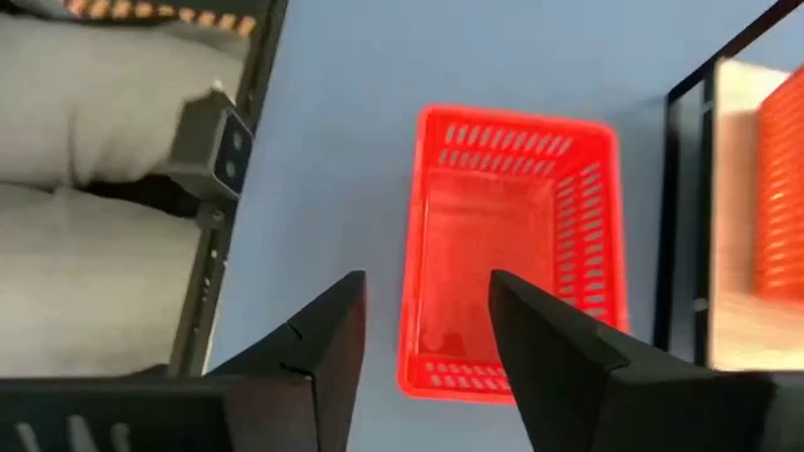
end effector to the loose red basket seen at column 510, row 251 axial - 0.14 metres
required lateral move for the loose red basket seen at column 510, row 251 - Right
